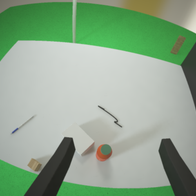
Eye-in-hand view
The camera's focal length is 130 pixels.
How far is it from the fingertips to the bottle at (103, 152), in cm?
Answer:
Distance is 24.4 cm.
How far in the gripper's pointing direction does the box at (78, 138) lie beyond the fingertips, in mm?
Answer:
The box at (78, 138): 233 mm.
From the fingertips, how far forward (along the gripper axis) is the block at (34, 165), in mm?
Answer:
Around 124 mm to go.
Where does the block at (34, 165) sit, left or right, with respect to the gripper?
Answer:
For the block at (34, 165), it's left.
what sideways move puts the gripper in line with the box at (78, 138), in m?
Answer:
0.131 m left, more or less.
